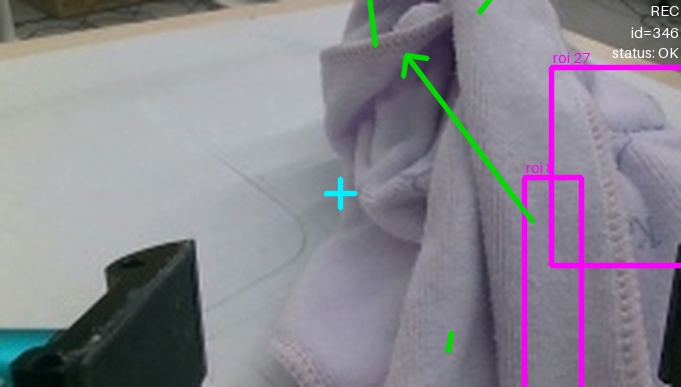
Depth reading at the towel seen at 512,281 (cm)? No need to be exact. 11
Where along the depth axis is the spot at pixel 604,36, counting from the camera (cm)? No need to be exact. 272
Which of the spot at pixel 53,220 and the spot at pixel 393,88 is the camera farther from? spot at pixel 53,220
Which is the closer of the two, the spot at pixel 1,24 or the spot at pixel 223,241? spot at pixel 223,241
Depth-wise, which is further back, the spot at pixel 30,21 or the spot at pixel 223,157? spot at pixel 30,21
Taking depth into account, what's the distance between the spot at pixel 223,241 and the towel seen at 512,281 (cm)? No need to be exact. 15
